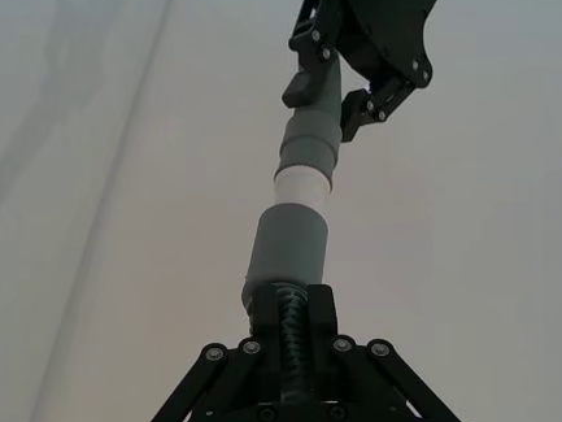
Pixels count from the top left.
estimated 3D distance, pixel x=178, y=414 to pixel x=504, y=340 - 52.5 cm
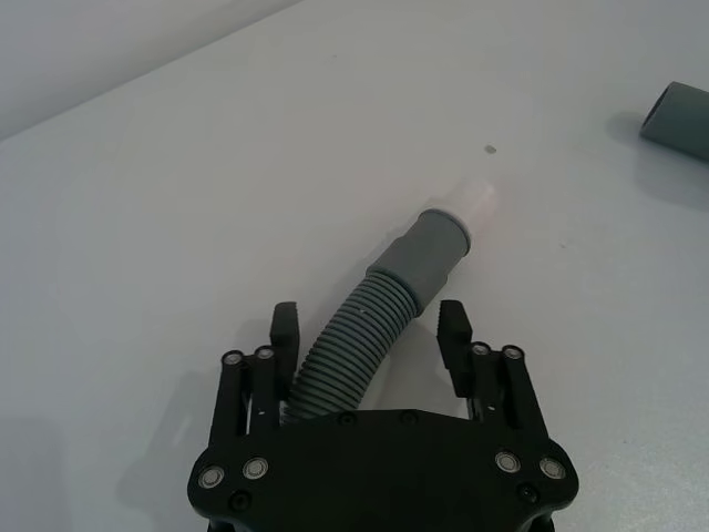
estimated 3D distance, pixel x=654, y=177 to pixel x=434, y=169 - 12.4 cm
